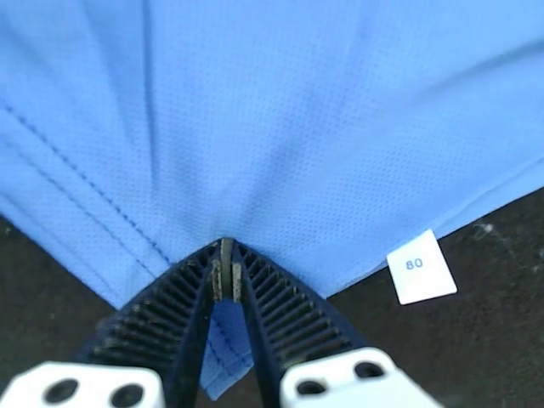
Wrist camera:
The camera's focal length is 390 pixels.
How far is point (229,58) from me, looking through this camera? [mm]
120
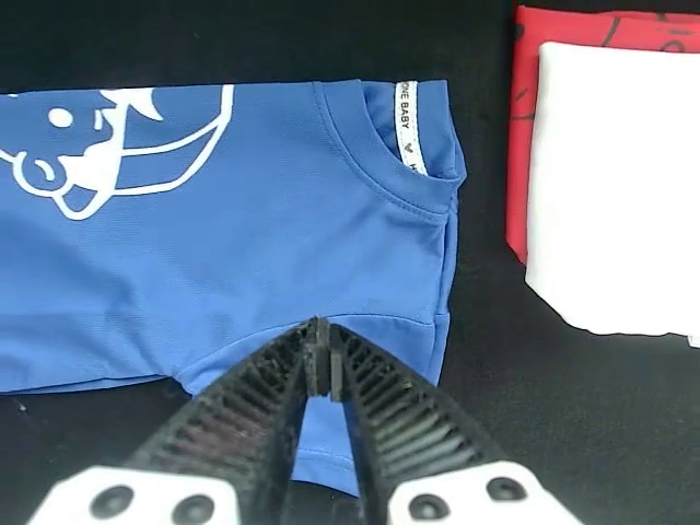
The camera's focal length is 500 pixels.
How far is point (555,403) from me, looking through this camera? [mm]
290
